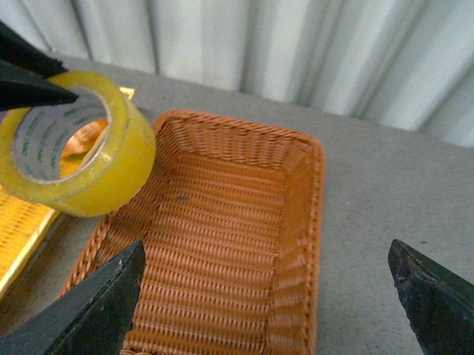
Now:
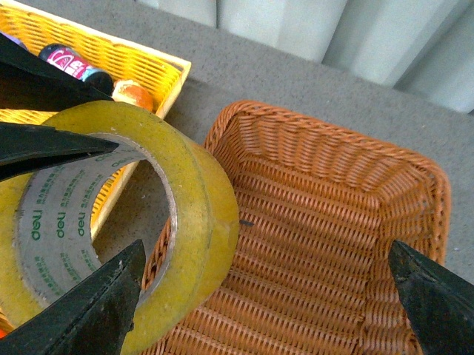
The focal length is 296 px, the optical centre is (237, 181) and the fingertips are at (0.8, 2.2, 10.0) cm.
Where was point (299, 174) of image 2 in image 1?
[223, 162]
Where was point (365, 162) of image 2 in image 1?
[268, 144]
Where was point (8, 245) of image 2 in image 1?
[8, 153]
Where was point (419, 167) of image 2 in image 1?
[302, 140]
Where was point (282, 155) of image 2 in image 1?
[209, 149]
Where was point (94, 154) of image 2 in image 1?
[64, 101]
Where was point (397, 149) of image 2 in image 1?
[286, 130]
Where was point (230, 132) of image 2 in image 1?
[165, 133]
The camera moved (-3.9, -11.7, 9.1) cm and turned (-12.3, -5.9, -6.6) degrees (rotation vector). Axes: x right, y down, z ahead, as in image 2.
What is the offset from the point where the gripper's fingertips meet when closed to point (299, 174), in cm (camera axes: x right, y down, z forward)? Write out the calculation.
Same point in image 1: (223, 162)
Lens distortion: small
Corrected for the turn = (223, 162) rotated by (12.3, 5.9, 6.6) degrees = (260, 97)
Parallax in y = 97 - 174 = -77 px
Pixels from centre = 97 - 181 = -84 px
Depth = (focal length × move down - pixels from centre × move ahead) / parallax = (296 × (-11.7) - (-84) × 9.1) / (-77) = (-3463.2 - (-764.4)) / (-77) = -2698.8 / (-77) = 35.0 cm
Right of the camera = (x - centre x) × depth / focal length = (299 - 237) × 35.0 / 296 = 7.3 cm
Down from the camera = (y - centre y) × depth / focal length = (174 - 181) × 35.0 / 296 = -0.8 cm
From the fingertips = (right, down, depth) - fingertips = (7.3, -0.8, 35.0) - (0.8, 2.2, 10.0) = (6.5, -3.0, 25.0) cm
Is that point where the fingertips would close? no
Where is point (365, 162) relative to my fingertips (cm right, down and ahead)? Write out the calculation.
Same point in image 1: (268, 144)
Lens distortion: small
Corrected for the turn = (268, 144) rotated by (12.3, 5.9, 6.6) degrees = (310, 81)
Parallax in y = 81 - 162 = -81 px
Pixels from centre = 81 - 181 = -100 px
Depth = (focal length × move down - pixels from centre × move ahead) / parallax = (296 × (-11.7) - (-100) × 9.1) / (-81) = (-3463.2 - (-910)) / (-81) = -2553.2 / (-81) = 31.5 cm
Right of the camera = (x - centre x) × depth / focal length = (365 - 237) × 31.5 / 296 = 13.6 cm
Down from the camera = (y - centre y) × depth / focal length = (162 - 181) × 31.5 / 296 = -2.0 cm
From the fingertips = (right, down, depth) - fingertips = (13.6, -2.0, 31.5) - (0.8, 2.2, 10.0) = (12.8, -4.2, 21.5) cm
Is that point where the fingertips would close? no
